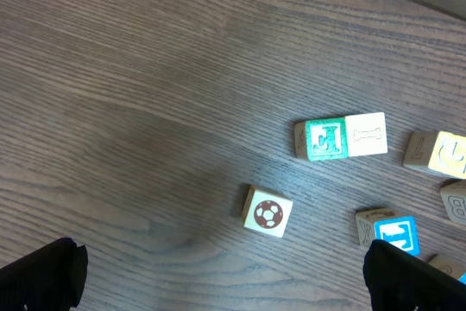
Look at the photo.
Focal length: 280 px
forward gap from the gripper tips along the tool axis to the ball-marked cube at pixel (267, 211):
10.1 cm.
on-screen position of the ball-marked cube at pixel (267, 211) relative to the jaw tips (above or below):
Above.
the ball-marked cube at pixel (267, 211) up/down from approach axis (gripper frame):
Down 5.7 cm.
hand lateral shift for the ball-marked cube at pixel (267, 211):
Right 4.0 cm.
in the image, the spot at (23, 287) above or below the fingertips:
Below.
